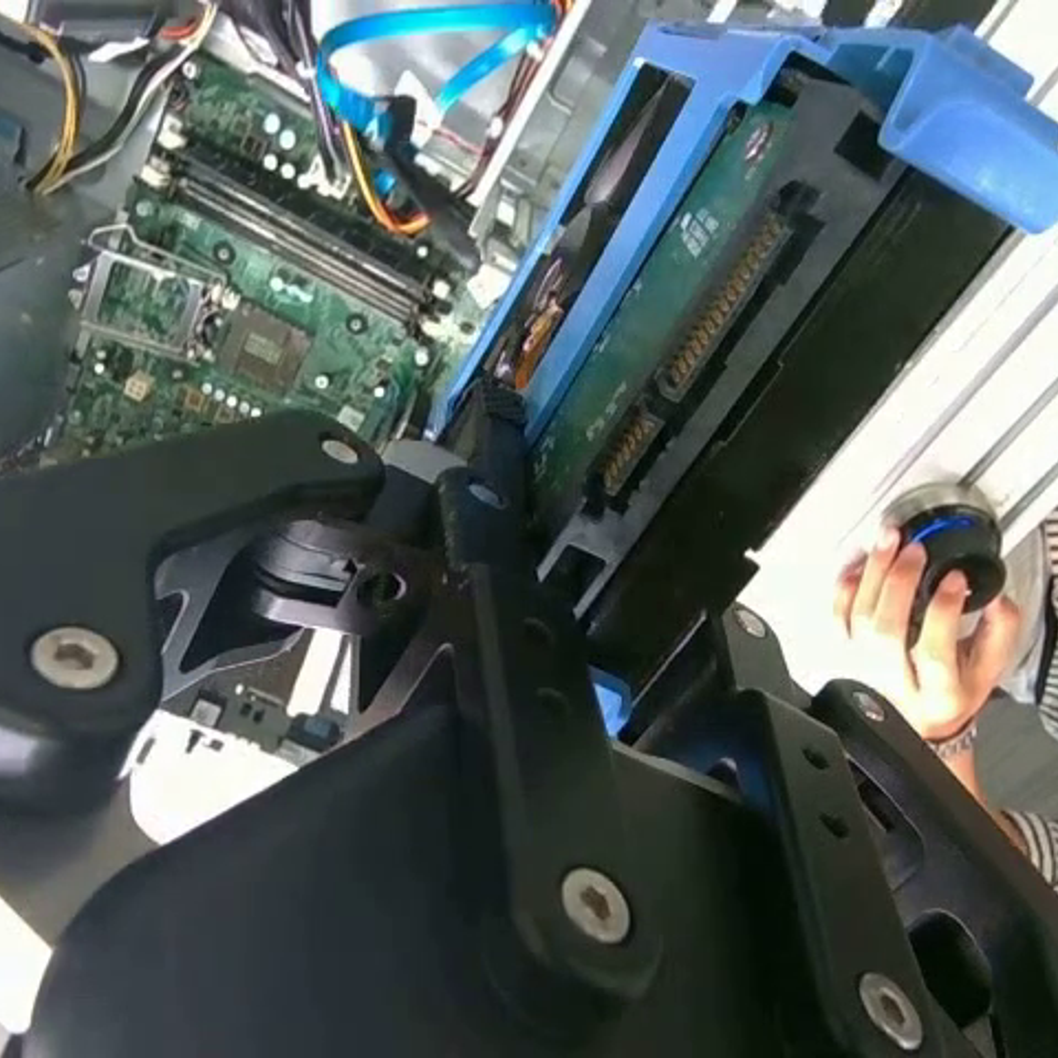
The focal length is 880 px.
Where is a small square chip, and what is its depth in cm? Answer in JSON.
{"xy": [263, 347], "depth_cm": 47.0}
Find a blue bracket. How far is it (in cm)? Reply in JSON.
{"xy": [959, 120], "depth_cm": 9.2}
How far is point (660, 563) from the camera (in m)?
0.12
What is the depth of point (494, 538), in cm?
11.2
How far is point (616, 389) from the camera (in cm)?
12.6
